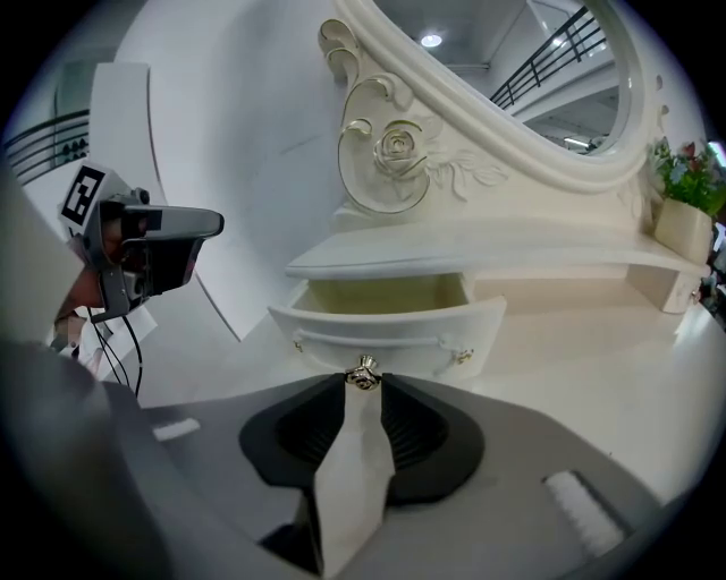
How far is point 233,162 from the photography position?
0.269m

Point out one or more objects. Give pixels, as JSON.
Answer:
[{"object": "open drawer", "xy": [386, 313]}]

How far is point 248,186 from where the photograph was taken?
11.61 inches

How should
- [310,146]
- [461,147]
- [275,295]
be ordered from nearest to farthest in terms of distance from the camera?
[461,147]
[310,146]
[275,295]

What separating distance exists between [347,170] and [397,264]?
0.170 meters

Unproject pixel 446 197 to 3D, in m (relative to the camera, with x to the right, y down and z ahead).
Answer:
(0.106, -0.116, 0.191)

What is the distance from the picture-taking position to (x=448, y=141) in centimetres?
15.4

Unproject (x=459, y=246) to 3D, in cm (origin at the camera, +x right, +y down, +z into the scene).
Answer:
(7.8, -3.4, 12.6)

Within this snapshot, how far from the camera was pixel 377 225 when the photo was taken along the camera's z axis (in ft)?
0.786

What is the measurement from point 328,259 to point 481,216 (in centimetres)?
20.2

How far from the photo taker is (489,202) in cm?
17.6

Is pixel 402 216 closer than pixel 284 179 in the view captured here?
Yes

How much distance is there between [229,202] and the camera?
0.327 meters

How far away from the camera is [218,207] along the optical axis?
0.344m

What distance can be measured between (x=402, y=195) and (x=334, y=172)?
12.4 cm

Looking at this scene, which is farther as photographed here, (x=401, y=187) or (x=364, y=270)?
(x=401, y=187)

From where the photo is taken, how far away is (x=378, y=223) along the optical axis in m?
0.237

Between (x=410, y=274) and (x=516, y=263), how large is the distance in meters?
0.081
